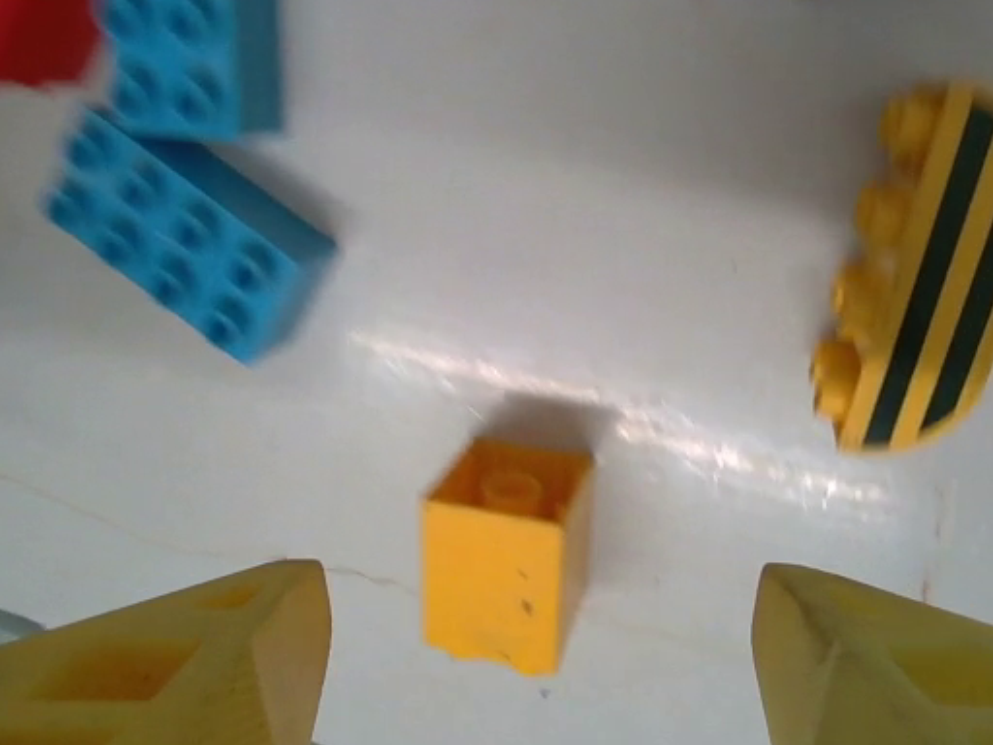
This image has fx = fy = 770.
**If the black-striped yellow brick at (933,293) slid into the yellow cube at (509,551), which way would the yellow cube at (509,551) get knocked from the camera's view, left or right?**
left

**Assuming grippers parked at each side edge of the image and the closer one picks things up, will the right gripper pick up the black-striped yellow brick at (933,293)?**
yes

**If the photo is trimmed a little at a time from the bottom, which of the black-striped yellow brick at (933,293) or the yellow cube at (509,551) gets cut off first?**
the yellow cube

